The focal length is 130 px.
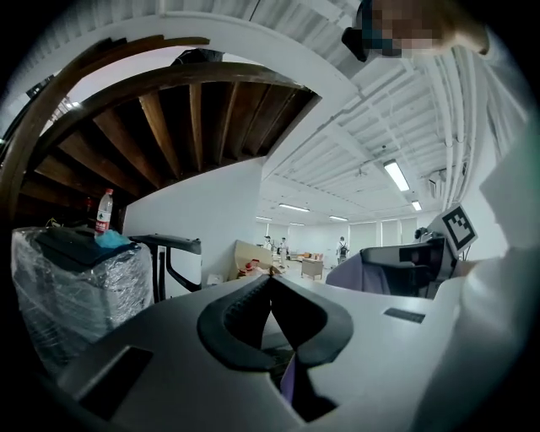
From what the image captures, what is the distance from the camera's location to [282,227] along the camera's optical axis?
18.510 ft

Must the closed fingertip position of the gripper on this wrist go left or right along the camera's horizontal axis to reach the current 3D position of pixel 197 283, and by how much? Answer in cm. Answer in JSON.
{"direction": "left", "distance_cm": 65.4}

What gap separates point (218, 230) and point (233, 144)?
1078mm

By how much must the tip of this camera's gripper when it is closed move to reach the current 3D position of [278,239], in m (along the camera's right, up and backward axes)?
(0.445, -1.040, -5.371)

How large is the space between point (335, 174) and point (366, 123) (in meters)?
1.287

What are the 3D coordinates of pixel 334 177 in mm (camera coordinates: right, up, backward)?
(1419, 778, -2469)

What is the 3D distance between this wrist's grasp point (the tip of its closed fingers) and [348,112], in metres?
1.346

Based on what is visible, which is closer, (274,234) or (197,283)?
(197,283)

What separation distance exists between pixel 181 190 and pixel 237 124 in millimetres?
1013

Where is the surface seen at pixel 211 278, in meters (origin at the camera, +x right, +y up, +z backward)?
(-0.615, -0.700, -1.245)

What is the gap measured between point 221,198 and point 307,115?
4.506 feet

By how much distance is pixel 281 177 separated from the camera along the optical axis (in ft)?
9.128

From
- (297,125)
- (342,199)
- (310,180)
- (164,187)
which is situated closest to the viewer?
(297,125)

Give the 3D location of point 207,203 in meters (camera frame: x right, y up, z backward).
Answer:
(-0.767, 0.133, -1.528)

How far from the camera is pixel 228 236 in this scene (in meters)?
1.626

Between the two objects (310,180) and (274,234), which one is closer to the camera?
(310,180)

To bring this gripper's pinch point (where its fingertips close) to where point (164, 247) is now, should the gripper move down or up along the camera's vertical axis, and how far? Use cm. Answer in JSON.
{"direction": "down", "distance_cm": 22.0}

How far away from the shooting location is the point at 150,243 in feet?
2.641

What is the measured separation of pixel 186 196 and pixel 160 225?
18.67 inches

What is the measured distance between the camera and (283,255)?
5.525 m

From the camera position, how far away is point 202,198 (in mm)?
1500

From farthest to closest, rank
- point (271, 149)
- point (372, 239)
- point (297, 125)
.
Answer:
point (372, 239) > point (271, 149) > point (297, 125)

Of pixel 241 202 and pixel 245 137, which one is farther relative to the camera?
pixel 241 202

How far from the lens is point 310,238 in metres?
5.570

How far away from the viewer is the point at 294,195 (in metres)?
3.589

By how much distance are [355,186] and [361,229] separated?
328.1cm

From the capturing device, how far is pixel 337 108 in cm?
85.7
